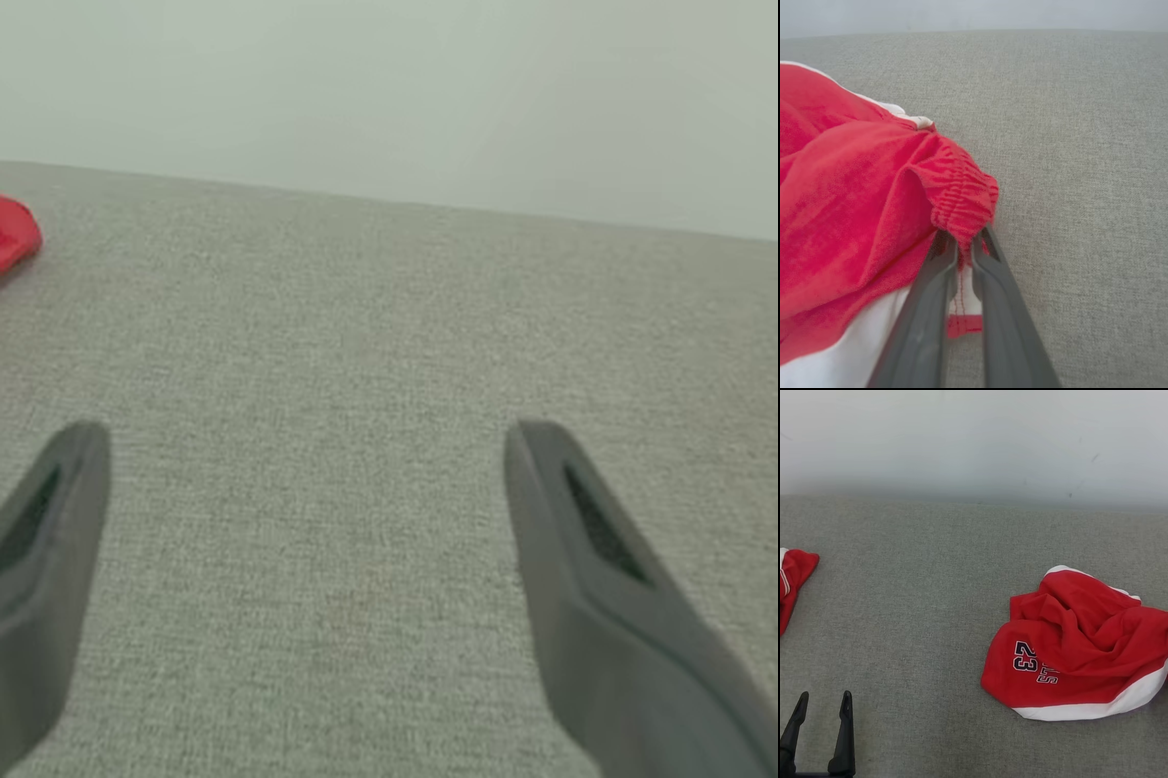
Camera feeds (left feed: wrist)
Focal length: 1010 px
1. How far is point x=213, y=384 from me, looking through this camera in cm? A rough figure will do.
28
2. Which object, point x=176, y=282 or point x=675, y=728, has more distance to the camera?
point x=176, y=282
3. Does the camera see point x=23, y=139 at a greater distance than point x=621, y=384? Yes or no?
Yes
4. What's the depth of point x=367, y=368 in this frame in cm? A rough figure will do.
30
5. what is distance of point x=218, y=380 to the camera
Use cm. A rough figure will do.
28
6. Please determine how far apart point x=23, y=139 and point x=367, y=368 are. Use cm. A rough figure will do.
38
